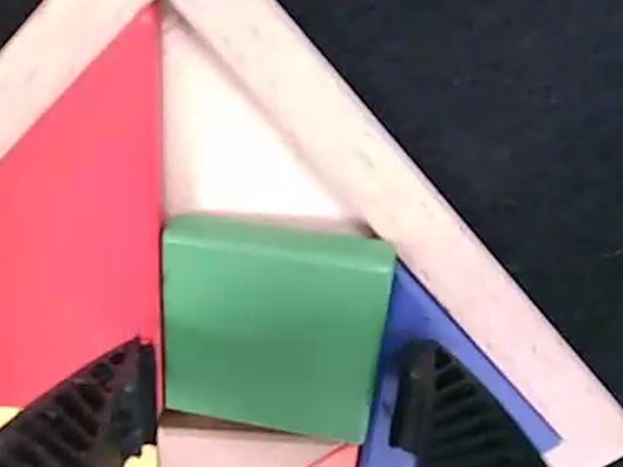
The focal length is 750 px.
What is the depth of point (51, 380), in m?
0.139
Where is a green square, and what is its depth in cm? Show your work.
Position in the image: (276, 311)
Endpoints: (163, 308), (379, 344)
Apparent size = √((379 − 163)² + (344 − 308)²) = 219 px
True size ≈ 3.7 cm
Depth = focal length × true size ÷ apparent size = 750 × 3.7 ÷ 219 = 12.7 cm
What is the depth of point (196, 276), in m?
0.124
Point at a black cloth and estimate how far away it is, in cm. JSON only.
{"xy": [543, 30], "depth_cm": 11.1}
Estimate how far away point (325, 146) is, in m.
0.117
